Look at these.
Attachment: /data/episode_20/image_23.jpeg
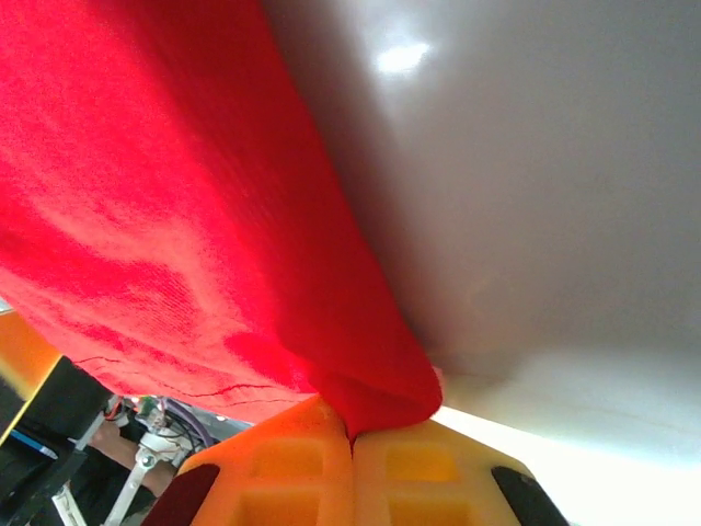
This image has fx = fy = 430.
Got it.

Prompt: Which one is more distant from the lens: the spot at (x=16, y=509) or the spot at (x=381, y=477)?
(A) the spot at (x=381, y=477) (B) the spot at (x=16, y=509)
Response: B

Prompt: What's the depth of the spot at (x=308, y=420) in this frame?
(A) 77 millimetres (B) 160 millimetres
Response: A

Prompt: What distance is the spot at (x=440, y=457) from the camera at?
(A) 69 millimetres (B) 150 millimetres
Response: A

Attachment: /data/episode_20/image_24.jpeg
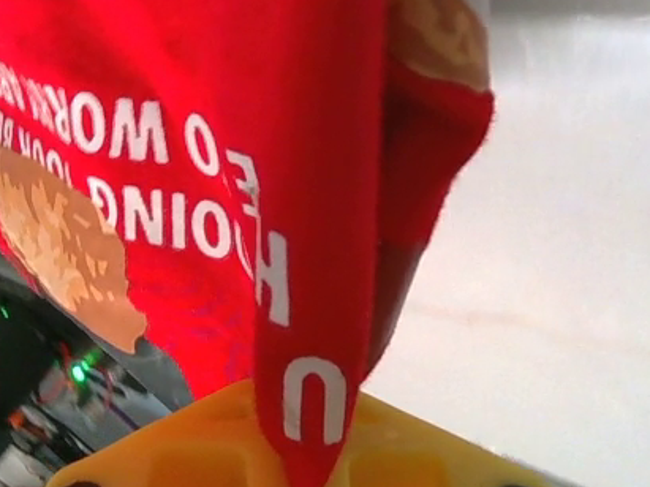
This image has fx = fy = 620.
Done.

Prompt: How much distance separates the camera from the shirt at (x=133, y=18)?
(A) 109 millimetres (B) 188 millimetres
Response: A

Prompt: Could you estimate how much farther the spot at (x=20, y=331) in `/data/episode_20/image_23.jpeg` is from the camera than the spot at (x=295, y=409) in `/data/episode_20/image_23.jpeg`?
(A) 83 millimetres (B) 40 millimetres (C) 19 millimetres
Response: A

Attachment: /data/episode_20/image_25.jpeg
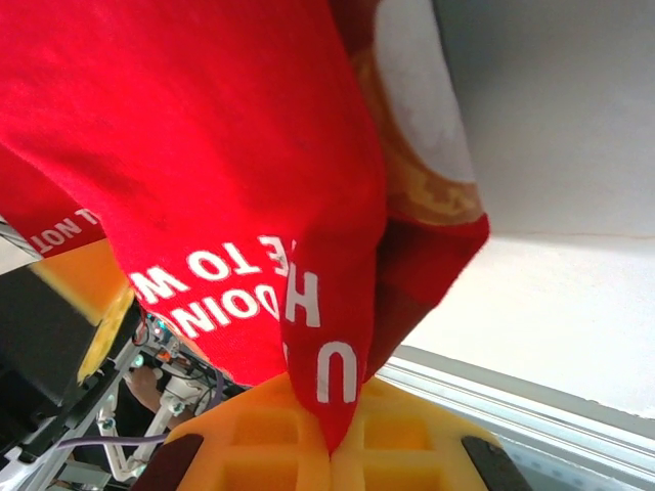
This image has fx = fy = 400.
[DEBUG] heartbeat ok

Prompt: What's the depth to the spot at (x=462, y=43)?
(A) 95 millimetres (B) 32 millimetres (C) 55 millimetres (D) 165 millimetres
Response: C

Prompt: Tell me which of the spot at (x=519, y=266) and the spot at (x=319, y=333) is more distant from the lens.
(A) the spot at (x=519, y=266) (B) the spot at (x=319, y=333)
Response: A

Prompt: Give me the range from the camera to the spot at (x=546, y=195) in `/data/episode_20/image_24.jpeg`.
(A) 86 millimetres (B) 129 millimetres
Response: B

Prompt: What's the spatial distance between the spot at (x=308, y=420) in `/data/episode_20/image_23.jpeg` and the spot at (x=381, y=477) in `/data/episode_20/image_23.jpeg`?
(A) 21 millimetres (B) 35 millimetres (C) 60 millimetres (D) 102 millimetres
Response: A

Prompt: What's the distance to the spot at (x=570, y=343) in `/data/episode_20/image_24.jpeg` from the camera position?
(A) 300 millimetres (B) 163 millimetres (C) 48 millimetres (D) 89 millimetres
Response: B

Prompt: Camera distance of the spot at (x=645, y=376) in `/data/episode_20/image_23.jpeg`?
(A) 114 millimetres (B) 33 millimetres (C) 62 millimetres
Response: C

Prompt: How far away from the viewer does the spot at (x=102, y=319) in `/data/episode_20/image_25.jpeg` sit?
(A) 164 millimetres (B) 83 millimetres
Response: A

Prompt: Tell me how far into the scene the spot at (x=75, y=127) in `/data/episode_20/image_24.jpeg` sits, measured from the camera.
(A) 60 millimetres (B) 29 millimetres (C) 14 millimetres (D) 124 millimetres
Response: D

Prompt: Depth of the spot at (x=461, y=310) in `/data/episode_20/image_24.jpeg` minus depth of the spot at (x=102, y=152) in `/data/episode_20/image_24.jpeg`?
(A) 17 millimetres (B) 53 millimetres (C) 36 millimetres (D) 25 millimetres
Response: B

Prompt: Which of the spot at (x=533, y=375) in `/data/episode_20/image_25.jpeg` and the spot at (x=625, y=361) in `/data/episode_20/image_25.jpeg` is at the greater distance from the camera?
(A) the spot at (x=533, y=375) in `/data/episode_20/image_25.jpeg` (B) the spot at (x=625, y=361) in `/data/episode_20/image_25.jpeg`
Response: A

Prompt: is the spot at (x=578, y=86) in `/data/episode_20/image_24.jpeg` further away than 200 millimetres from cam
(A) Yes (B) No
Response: B

